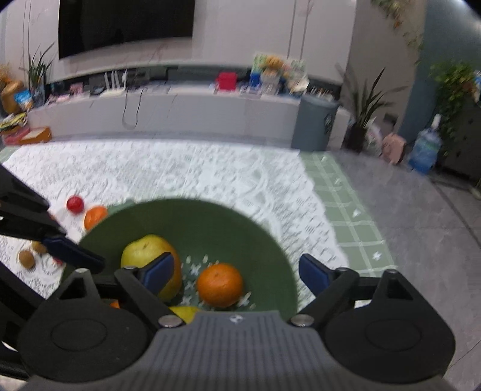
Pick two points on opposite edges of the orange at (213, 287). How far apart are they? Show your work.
Real size ≈ 4.9 cm
Edge pixels: (197, 293), (243, 278)
Size in the image = √((243 − 197)² + (293 − 278)²) = 48 px
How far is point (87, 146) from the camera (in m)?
0.49
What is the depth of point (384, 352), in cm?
3.8
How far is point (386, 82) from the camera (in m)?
1.44
